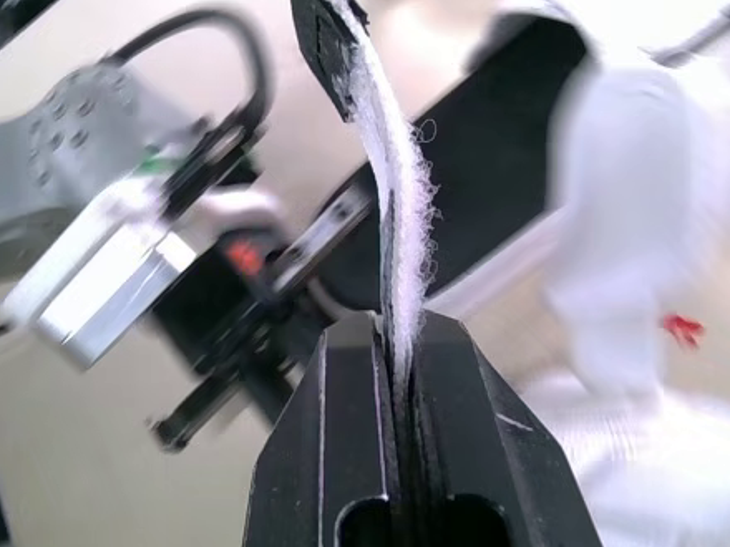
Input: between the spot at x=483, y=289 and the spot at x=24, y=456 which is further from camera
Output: the spot at x=24, y=456
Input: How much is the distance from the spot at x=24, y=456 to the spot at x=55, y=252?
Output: 19.8 centimetres
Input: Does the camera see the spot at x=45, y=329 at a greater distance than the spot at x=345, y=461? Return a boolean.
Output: true
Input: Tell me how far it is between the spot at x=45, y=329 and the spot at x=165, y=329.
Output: 4.7 centimetres
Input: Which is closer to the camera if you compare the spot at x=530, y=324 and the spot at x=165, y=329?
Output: the spot at x=165, y=329
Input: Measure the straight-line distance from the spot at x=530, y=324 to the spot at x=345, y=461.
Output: 19.2 centimetres
